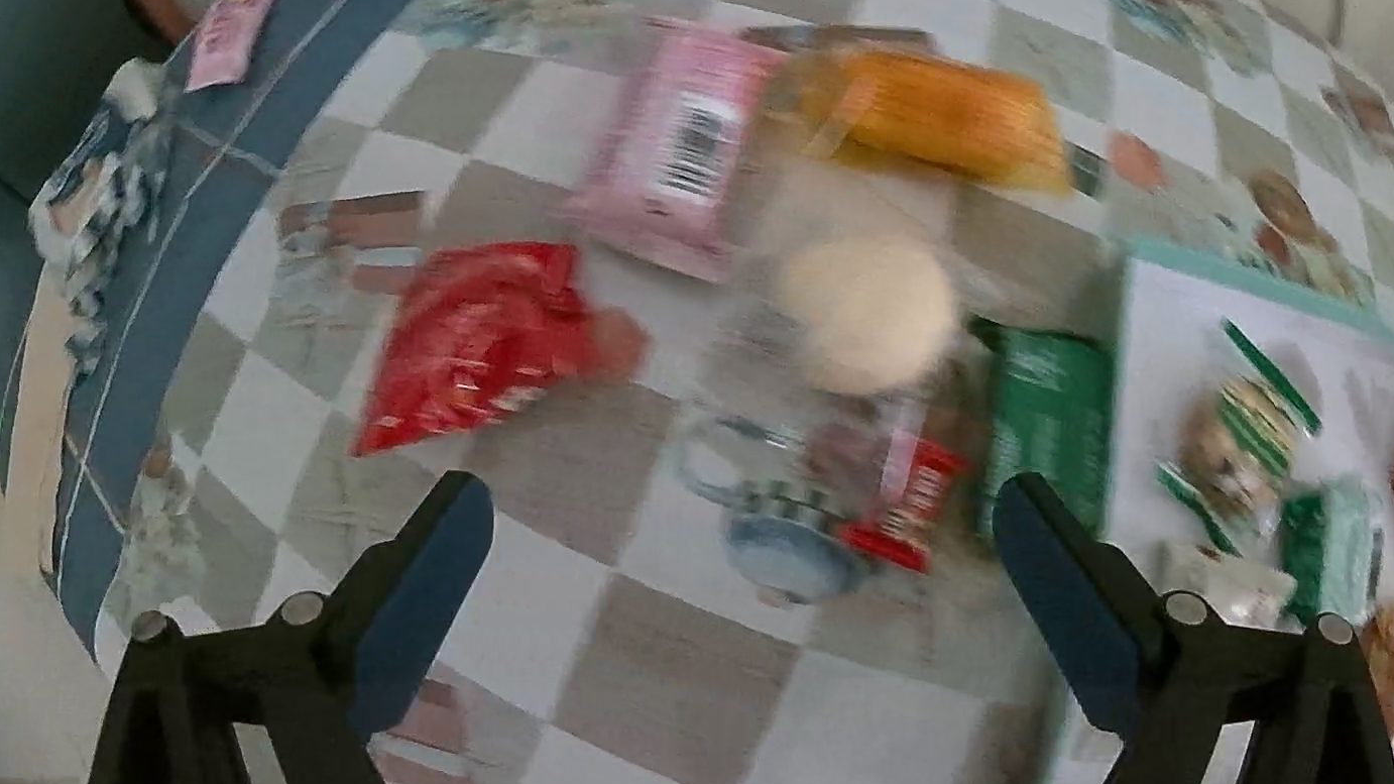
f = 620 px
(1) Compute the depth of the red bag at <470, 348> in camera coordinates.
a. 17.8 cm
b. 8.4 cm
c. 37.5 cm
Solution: a
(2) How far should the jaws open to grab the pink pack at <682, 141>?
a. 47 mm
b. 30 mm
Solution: a
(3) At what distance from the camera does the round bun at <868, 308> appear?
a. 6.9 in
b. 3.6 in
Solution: a
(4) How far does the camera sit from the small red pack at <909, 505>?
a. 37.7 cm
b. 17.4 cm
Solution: b
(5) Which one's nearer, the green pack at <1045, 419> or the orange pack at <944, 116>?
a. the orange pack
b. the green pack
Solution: b
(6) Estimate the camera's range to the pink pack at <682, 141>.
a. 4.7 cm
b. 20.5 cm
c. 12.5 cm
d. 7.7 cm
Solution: b
